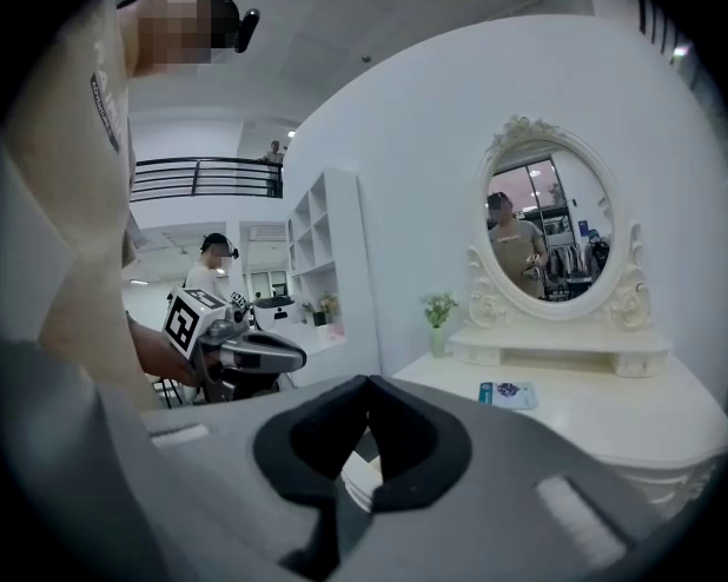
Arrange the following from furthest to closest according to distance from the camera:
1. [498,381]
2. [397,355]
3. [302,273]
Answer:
[302,273] > [397,355] > [498,381]

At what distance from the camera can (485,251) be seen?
59.3 centimetres

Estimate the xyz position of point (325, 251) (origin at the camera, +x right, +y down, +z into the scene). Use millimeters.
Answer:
(-292, -301, 1317)

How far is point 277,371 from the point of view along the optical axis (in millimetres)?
198

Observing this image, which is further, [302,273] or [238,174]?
[238,174]

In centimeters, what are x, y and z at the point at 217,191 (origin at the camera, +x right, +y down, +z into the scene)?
(-261.0, -175.4, 236.6)

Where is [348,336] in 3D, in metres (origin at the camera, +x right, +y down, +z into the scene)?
(-0.102, 0.292, 1.118)

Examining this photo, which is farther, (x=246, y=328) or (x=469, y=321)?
(x=469, y=321)

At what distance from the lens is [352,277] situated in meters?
1.156

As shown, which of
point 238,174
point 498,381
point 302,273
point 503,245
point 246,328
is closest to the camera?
point 246,328

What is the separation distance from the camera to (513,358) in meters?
0.511

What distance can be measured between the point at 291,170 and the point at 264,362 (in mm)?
3257

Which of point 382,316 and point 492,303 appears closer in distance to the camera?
point 492,303

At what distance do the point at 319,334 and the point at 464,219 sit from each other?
1.066 meters

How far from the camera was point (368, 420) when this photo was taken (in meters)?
0.100

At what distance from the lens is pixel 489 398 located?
370mm

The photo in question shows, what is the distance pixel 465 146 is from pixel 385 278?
0.830m

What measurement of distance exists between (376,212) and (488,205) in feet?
2.279

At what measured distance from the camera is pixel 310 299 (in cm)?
167.3

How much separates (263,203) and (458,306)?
3453 mm

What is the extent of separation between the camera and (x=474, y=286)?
2.142 feet

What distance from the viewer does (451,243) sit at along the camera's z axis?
733 mm

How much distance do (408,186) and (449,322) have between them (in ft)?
2.443
